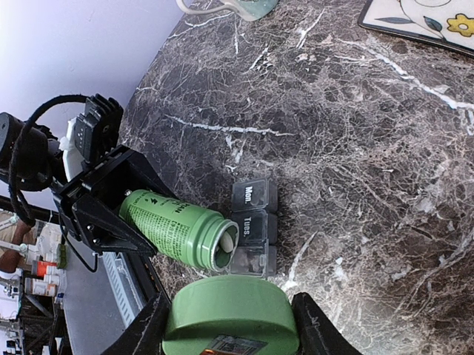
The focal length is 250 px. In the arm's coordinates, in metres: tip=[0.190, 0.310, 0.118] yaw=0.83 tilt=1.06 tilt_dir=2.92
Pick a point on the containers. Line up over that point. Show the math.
Containers: pixel (252, 225)
Where the gripper would land: (230, 306)
Gap right in the picture ≈ -0.053 m, after correcting for the viewing angle (in raw pixels, the point is right of the landing spot)
Gap up in the picture ≈ 0.058 m
Picture right, in the arm's axes = (cos(yaw), sin(yaw)) = (cos(0.83), sin(0.83)) = (0.675, 0.738)
Picture up, in the arm's axes = (-sin(yaw), cos(yaw)) = (-0.738, 0.675)
Move = gap right × picture right + gap up × picture up = -0.053 × (0.675, 0.738) + 0.058 × (-0.738, 0.675) = (-0.079, 0.000) m
Target = tip + move = (0.190, 0.310) + (-0.079, 0.000) = (0.111, 0.310) m
Length of the move = √((-0.079)² + 0.000²) = 0.079 m
Lined up before moving (within 0.02 m)? 0.079 ≥ 0.02, so no
